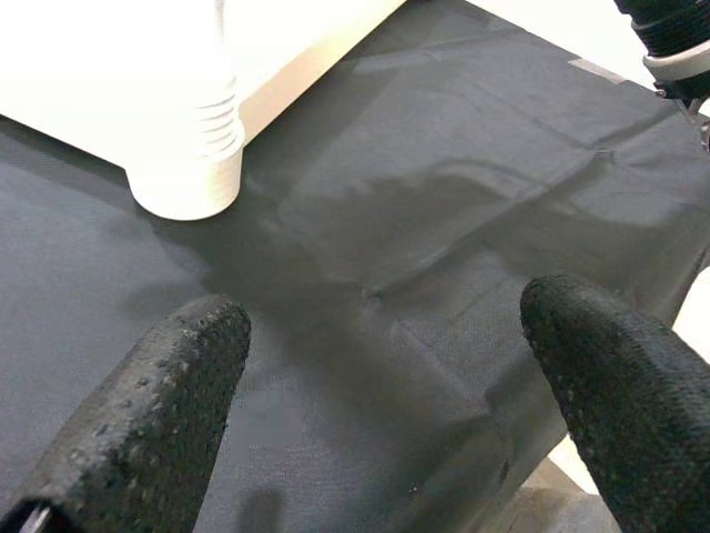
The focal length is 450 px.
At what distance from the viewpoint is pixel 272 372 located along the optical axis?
0.700 feet

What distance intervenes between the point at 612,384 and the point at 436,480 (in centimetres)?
14.6

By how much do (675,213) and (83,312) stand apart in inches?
15.98

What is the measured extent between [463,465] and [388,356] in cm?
6.0

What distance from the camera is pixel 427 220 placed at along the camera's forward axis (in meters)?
0.297

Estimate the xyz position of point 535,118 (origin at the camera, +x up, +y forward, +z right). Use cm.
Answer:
(13.3, 40.2, 15.6)

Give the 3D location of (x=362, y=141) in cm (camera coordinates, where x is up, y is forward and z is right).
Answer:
(9.4, 33.6, 0.2)

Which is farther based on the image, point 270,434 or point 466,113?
point 466,113

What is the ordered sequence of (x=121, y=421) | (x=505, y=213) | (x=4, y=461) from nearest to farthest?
1. (x=121, y=421)
2. (x=4, y=461)
3. (x=505, y=213)

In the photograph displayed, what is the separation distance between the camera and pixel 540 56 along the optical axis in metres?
0.480

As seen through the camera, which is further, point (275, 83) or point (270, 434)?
point (275, 83)

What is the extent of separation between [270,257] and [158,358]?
0.187 meters

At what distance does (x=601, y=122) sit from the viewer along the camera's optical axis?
0.416 metres

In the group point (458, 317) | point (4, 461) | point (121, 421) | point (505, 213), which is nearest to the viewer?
point (121, 421)

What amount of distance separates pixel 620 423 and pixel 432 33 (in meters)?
0.481

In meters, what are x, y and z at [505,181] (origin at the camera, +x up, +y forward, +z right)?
(0.065, 0.339, 0.109)

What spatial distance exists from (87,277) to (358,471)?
16.1 cm

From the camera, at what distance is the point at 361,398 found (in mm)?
213

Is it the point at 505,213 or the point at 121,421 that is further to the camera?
the point at 505,213

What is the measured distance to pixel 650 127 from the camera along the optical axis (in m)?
0.425

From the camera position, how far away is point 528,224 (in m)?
0.314

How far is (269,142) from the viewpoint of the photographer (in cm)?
31.4

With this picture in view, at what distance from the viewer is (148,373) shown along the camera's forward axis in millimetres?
66
